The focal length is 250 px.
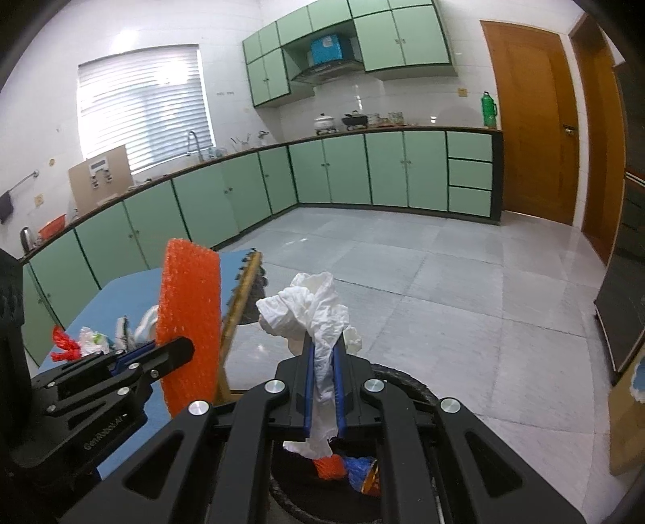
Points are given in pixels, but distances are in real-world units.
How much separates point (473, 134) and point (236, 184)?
6.752 feet

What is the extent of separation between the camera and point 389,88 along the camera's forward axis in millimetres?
1972

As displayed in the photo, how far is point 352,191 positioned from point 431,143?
919 millimetres

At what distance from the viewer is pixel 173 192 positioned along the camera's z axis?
5.292ft

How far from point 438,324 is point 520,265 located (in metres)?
0.80

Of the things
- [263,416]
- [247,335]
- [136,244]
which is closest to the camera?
[263,416]

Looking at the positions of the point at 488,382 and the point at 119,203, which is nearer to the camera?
the point at 488,382

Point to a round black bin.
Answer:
(407,387)

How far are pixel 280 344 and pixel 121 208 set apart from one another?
151.3cm

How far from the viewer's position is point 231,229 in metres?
2.14

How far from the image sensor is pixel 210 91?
6.576 ft

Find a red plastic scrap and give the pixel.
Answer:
[65,347]

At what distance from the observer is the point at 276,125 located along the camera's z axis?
2.87 meters

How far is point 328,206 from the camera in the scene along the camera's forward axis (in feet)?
8.48

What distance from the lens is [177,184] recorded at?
1620mm

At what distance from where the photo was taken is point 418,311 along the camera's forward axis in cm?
102.1

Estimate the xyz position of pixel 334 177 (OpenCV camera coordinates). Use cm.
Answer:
(11.3, -97.1, 235.4)

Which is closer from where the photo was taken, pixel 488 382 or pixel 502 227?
pixel 488 382

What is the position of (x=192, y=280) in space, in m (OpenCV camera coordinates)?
(-0.094, 0.004, 0.160)

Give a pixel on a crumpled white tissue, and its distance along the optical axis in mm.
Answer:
[311, 310], 113 mm
